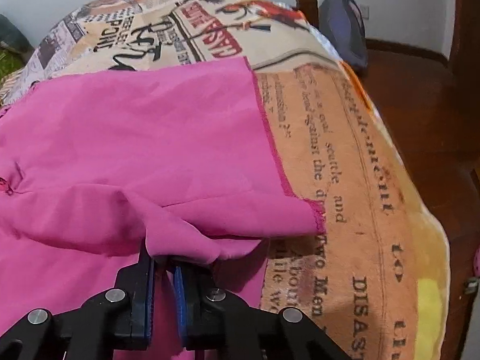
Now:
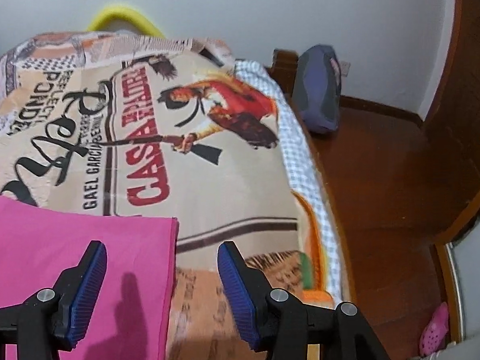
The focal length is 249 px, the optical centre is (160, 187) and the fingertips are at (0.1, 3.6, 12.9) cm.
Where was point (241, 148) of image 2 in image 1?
[284, 27]
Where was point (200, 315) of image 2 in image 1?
[288, 86]
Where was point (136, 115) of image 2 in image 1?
[202, 21]
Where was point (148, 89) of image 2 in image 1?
[204, 11]
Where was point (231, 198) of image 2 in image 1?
[286, 43]
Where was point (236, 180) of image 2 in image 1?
[286, 36]
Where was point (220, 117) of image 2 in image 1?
[264, 14]
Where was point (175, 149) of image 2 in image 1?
[239, 29]
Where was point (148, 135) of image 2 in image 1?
[216, 27]
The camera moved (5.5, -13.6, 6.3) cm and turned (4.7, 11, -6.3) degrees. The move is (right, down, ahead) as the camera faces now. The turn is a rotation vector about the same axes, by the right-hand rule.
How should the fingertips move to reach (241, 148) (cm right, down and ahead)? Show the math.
Match in image 1: (284, 27)
Lens distortion: too large to triangulate
Depth ≈ 22.8 cm
Right of the camera ≈ 7.8 cm
Down from the camera ≈ -3.7 cm
Offset = (right, down, depth) − fingertips = (7.8, -3.7, 22.8) − (0.1, 3.6, 12.9) = (7.7, -7.3, 9.9) cm
Between the fingers? no
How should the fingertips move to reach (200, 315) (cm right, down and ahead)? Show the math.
Match in image 1: (288, 86)
Lens distortion: too large to triangulate
Depth ≈ 13.6 cm
Right of the camera ≈ 2.4 cm
Down from the camera ≈ 7.8 cm
Offset = (right, down, depth) − fingertips = (2.4, 7.8, 13.6) − (0.1, 3.6, 12.9) = (2.3, 4.2, 0.7) cm
Between the fingers? no
